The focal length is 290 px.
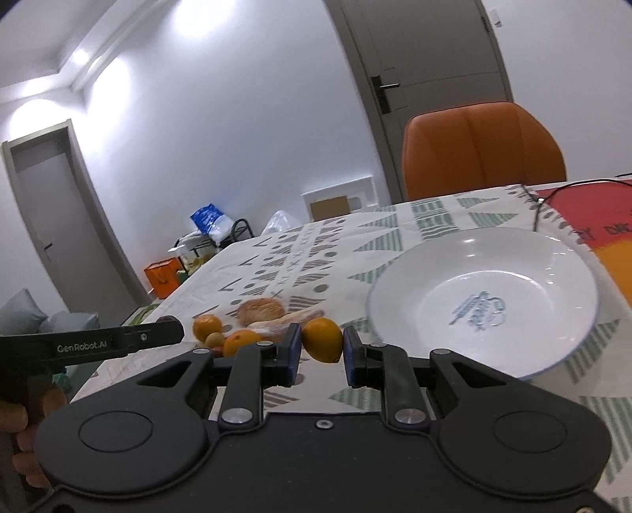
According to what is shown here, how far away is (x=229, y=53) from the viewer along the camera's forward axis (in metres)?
1.474

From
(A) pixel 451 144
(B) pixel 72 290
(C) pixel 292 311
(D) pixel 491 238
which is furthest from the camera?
(B) pixel 72 290

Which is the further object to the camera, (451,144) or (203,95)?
(203,95)

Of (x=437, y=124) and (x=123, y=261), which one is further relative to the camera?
(x=123, y=261)

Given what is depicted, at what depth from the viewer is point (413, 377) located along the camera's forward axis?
7.4 cm

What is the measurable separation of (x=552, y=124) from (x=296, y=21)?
4.869ft

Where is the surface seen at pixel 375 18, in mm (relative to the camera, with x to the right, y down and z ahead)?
(281, -1356, 1214)

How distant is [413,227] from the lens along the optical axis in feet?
1.410

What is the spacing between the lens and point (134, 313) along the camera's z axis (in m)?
2.426

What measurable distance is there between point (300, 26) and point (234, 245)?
1486mm

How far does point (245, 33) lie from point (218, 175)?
3.326ft

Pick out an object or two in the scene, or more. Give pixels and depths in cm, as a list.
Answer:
- small orange fruit (322, 340): 12.3 cm
- white plate (553, 343): 15.8 cm

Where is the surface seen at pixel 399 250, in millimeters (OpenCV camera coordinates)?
(100, -14, 387)

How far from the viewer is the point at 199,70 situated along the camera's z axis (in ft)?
5.123

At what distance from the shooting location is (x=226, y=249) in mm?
673

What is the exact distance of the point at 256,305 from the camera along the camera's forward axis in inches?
13.86

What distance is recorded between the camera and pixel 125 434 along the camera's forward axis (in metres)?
0.042

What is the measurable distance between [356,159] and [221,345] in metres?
1.562
